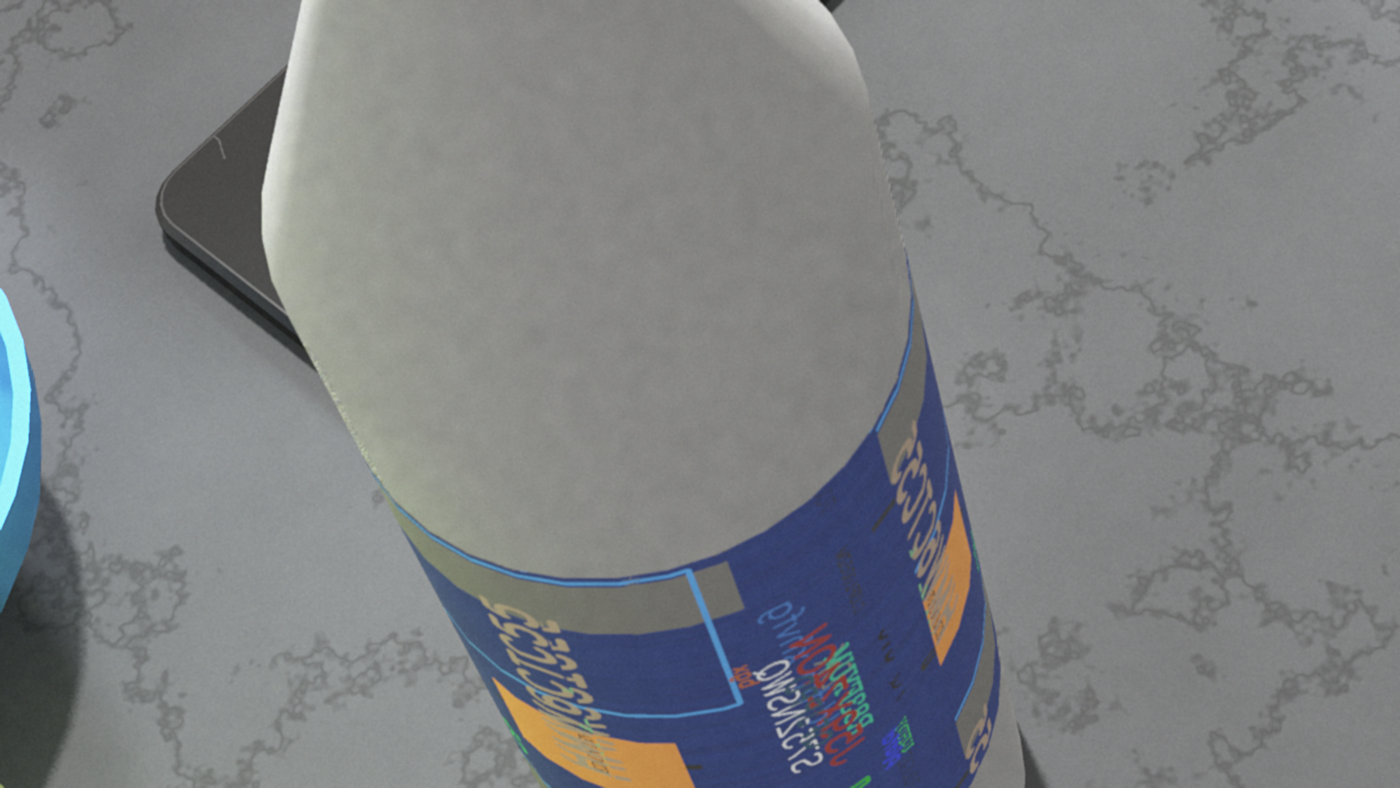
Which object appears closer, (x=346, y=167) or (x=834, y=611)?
(x=346, y=167)

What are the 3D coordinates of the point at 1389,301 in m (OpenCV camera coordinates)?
(0.122, -0.016, 0.594)

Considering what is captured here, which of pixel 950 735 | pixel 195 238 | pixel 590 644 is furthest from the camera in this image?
pixel 195 238

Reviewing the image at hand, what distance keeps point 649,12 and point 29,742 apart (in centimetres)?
27.6

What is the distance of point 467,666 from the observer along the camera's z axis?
59.0 centimetres

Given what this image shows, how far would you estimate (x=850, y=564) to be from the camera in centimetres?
44.0

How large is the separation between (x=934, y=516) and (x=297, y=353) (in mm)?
203

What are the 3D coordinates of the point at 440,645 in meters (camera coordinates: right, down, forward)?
(-0.046, 0.044, 0.593)

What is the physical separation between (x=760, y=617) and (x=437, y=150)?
0.094 metres

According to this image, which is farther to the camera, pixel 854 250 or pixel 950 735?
pixel 950 735

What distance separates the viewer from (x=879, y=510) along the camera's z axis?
43.8 cm

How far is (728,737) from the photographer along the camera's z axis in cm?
46.1

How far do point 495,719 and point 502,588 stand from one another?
156 mm

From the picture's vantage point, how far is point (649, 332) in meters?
0.383

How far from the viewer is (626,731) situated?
18.12 inches

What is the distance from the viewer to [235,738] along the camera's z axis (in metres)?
0.591

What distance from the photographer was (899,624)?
462 mm

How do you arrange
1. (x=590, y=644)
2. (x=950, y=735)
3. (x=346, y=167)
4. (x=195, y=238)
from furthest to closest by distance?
1. (x=195, y=238)
2. (x=950, y=735)
3. (x=590, y=644)
4. (x=346, y=167)

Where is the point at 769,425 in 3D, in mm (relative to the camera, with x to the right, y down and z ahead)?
(8, 4, 403)

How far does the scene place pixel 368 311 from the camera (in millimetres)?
389

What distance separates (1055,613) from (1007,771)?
1.74 inches
